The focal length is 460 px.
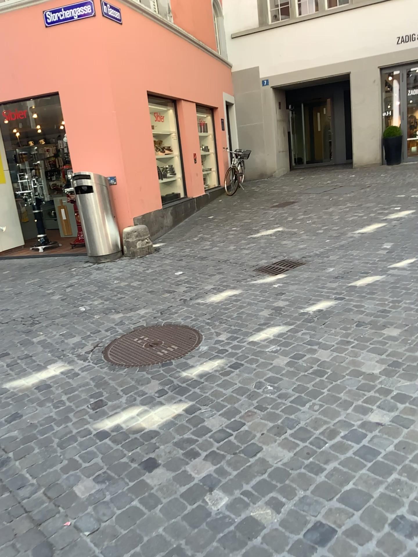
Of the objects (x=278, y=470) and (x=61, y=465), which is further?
(x=61, y=465)

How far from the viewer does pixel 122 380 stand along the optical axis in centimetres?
300

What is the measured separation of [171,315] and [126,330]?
1.45ft

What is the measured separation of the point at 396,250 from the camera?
4941 mm

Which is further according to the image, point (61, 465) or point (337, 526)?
point (61, 465)

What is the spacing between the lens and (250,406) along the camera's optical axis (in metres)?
2.49

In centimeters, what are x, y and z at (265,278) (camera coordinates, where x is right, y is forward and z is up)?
(58, 478, -2)

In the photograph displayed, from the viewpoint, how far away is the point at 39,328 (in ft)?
13.9

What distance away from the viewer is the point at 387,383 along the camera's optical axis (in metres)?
2.50

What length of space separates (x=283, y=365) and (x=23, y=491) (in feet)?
5.16

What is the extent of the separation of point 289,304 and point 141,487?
7.46 feet

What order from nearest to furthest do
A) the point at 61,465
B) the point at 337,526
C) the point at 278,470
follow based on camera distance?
the point at 337,526 < the point at 278,470 < the point at 61,465

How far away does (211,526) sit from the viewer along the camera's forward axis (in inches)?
68.3

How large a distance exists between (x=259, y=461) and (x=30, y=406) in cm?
153

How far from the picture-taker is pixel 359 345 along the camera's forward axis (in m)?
2.97

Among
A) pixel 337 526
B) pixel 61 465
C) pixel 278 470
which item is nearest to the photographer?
pixel 337 526

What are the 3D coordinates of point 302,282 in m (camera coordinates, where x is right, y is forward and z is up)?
(0.89, 4.46, -0.06)

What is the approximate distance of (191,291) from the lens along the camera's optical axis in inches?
186

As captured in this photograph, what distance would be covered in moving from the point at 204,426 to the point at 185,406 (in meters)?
0.24

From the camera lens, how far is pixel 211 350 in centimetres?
327

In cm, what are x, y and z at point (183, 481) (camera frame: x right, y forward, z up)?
(-12, 200, -88)

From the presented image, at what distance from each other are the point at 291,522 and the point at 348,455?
45cm
